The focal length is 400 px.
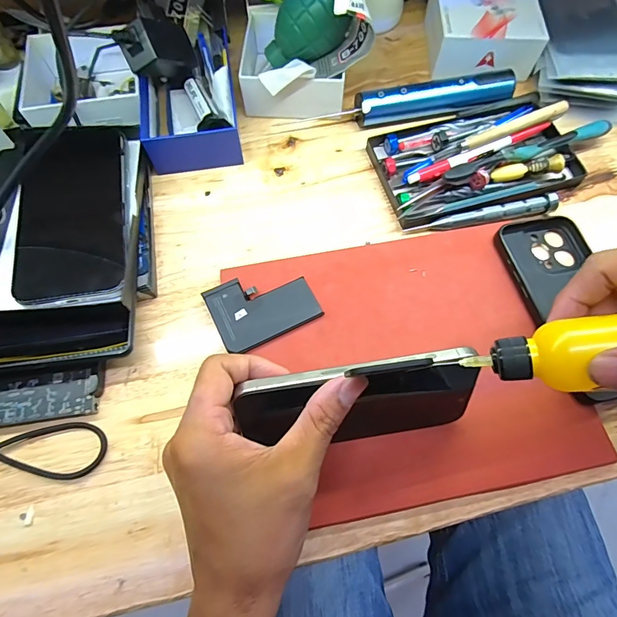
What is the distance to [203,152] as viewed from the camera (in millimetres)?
363

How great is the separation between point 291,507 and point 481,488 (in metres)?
0.148

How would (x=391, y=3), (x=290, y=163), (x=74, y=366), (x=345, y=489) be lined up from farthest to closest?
1. (x=391, y=3)
2. (x=290, y=163)
3. (x=74, y=366)
4. (x=345, y=489)

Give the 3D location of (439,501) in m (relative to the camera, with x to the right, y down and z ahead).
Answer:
(0.086, 0.126, 0.259)

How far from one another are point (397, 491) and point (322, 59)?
0.382 metres

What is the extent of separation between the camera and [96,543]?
250 mm

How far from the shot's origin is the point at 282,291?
0.310 meters

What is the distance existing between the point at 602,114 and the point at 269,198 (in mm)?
336

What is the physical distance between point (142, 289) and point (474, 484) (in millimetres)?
274

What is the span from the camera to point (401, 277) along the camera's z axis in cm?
31.7

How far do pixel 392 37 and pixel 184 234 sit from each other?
1.093 feet

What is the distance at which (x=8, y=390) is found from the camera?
0.923 ft

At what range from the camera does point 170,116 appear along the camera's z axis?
39.2 centimetres

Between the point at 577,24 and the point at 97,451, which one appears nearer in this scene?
the point at 97,451

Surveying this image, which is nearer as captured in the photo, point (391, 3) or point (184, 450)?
point (184, 450)

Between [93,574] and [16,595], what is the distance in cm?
4.6

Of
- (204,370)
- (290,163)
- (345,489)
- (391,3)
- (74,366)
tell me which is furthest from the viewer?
(391,3)

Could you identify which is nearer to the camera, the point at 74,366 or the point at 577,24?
the point at 74,366

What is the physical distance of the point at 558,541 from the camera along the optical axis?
1.246 ft

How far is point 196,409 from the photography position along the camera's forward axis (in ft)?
0.640

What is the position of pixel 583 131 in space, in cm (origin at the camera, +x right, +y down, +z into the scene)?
(25.2, -16.2, 36.4)

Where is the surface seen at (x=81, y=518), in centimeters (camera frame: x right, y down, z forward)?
(-14.7, 13.6, 25.7)

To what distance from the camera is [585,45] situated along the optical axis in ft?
1.241
